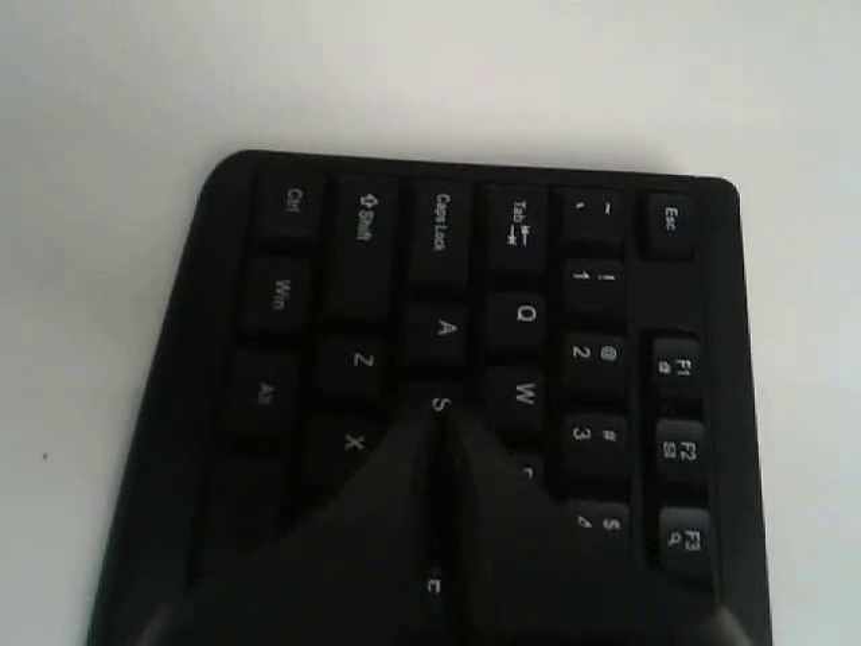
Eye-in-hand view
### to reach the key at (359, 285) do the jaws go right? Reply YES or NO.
NO

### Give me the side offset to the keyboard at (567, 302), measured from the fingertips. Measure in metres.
0.032 m right

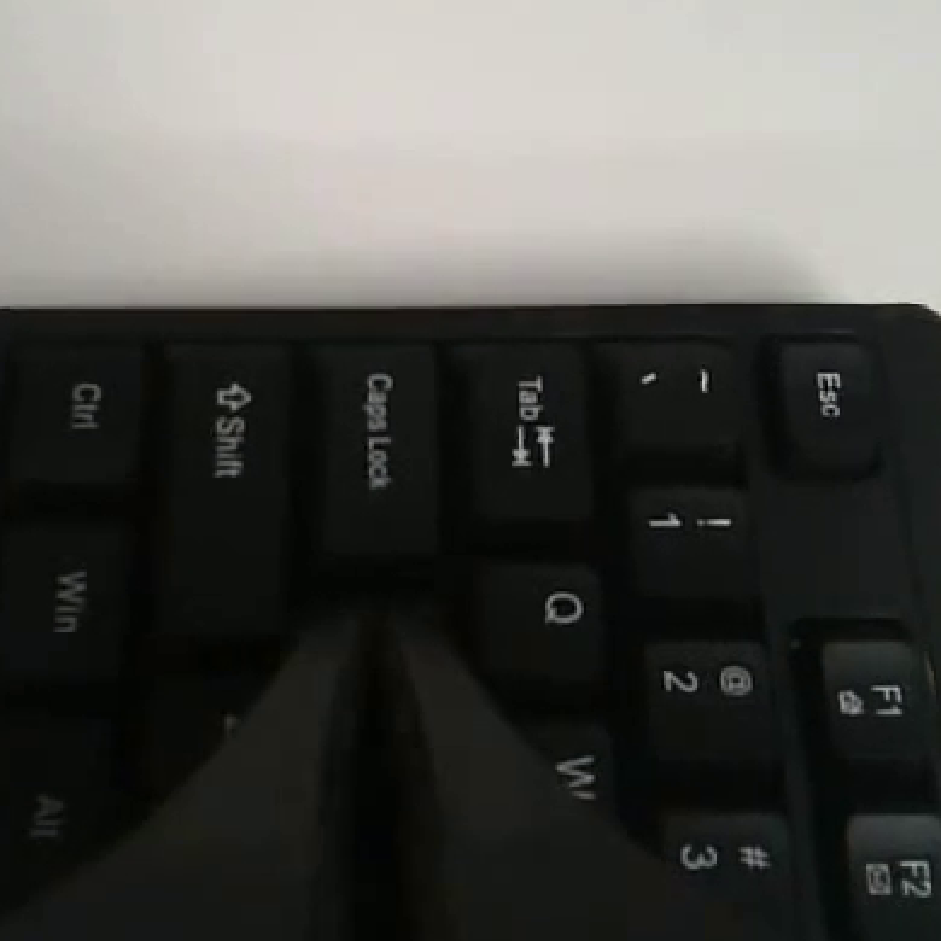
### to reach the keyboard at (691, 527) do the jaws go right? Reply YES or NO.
YES

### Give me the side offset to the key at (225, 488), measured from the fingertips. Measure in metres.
0.017 m left

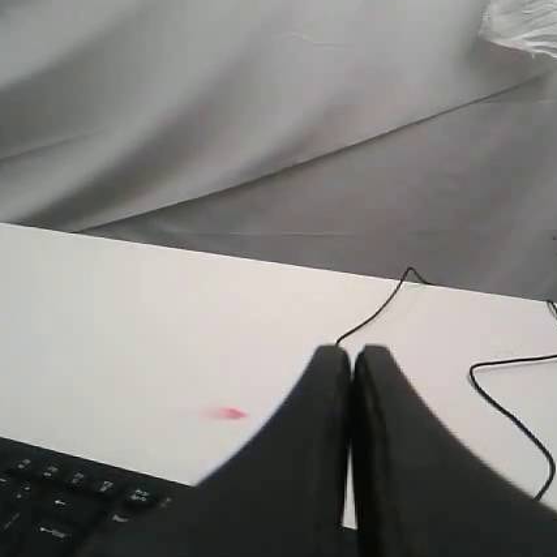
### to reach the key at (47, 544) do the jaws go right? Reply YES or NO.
NO

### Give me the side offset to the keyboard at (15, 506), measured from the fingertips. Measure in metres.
0.181 m left

